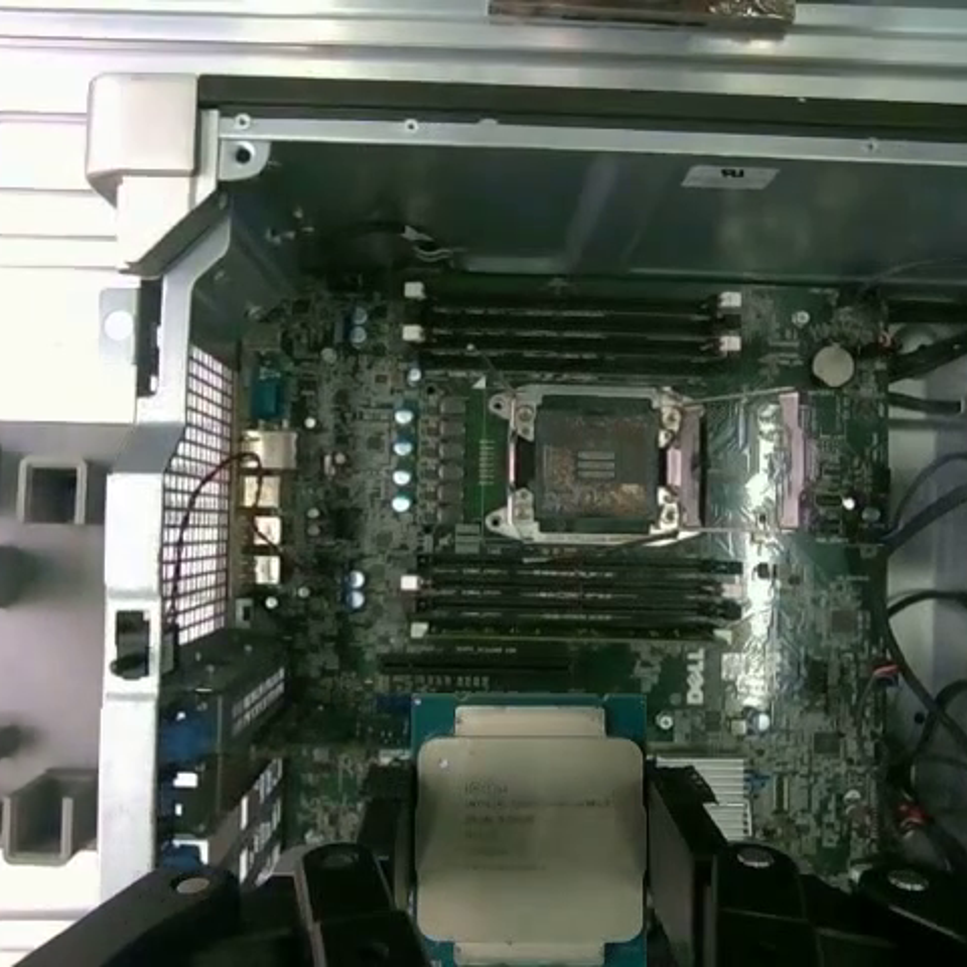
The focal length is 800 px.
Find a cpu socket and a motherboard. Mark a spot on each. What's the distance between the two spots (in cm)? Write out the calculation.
Cpu socket: pixel (603, 458), depth ≈ 38.3 cm
Motherboard: pixel (536, 492), depth ≈ 38.1 cm
Gap across the image ≈ 3.6 cm
Depth gap = 38.3 - 38.1 = 0.2 cm
Total distance = sqrt(gap across the image^2 + depth gap^2) = sqrt(3.6^2 + 0.2^2) = 3.6 cm
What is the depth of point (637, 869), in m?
0.14
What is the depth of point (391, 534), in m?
0.38
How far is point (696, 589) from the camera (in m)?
0.38
